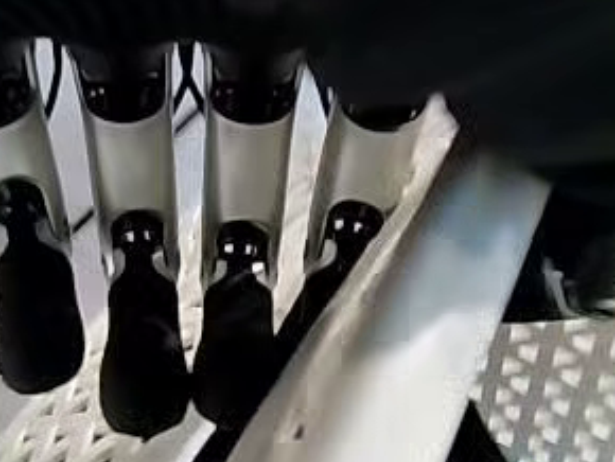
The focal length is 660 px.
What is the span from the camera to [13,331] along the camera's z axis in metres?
0.129

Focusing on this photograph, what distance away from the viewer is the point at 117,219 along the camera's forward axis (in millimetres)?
137

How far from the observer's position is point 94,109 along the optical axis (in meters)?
0.126

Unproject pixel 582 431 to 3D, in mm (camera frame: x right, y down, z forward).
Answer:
(110, 81, 272)

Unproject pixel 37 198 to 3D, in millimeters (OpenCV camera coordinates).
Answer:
(-54, -7, 131)

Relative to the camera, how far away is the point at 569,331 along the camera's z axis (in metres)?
0.264

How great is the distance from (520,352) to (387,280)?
228 mm

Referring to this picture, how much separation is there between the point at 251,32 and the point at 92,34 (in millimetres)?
30

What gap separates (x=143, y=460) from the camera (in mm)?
149

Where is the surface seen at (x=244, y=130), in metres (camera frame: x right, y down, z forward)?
(-0.010, -0.015, 0.105)

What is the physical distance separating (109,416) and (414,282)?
6.6cm

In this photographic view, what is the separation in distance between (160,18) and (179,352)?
0.161ft

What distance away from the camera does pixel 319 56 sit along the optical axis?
90 mm

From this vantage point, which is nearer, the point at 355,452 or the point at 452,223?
the point at 355,452

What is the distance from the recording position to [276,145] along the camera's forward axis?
10.9cm

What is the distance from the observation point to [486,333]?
6.9 centimetres

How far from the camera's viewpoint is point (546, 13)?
5.8 cm

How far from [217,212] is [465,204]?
0.047m
